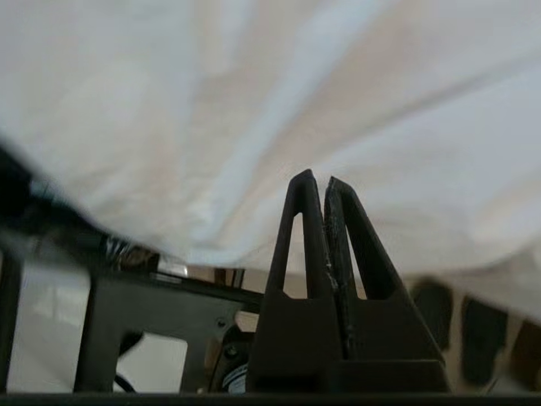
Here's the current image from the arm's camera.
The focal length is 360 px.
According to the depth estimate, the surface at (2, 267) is 378 millimetres from the camera.
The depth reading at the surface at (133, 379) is 391 millimetres.
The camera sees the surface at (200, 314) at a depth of 375 millimetres.
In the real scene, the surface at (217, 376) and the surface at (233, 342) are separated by 35 millimetres, point to point.
